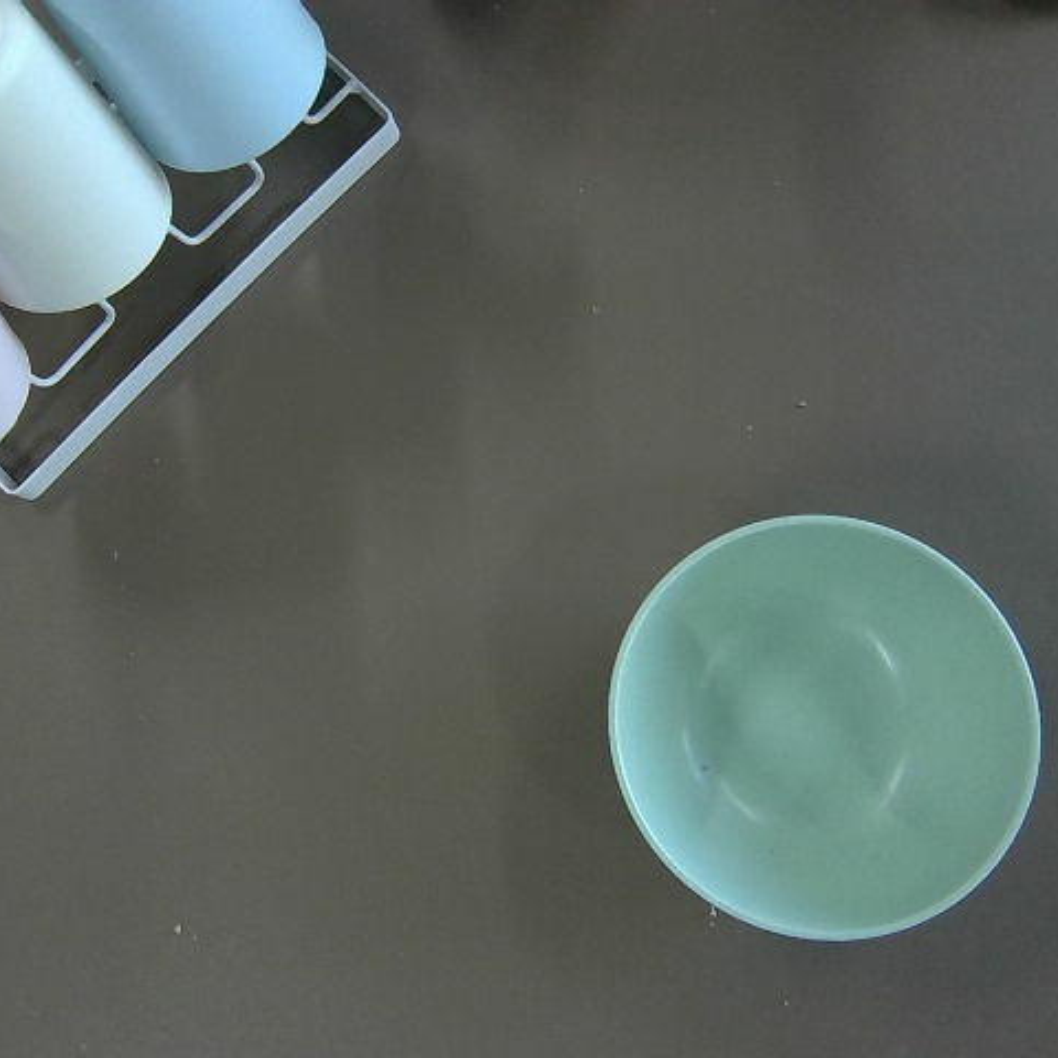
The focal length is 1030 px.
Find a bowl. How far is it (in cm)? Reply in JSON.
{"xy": [825, 704], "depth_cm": 37.9}
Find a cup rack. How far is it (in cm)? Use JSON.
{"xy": [100, 353], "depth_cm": 44.0}
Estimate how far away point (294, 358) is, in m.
0.431
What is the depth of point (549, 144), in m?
0.430
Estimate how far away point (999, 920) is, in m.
0.364
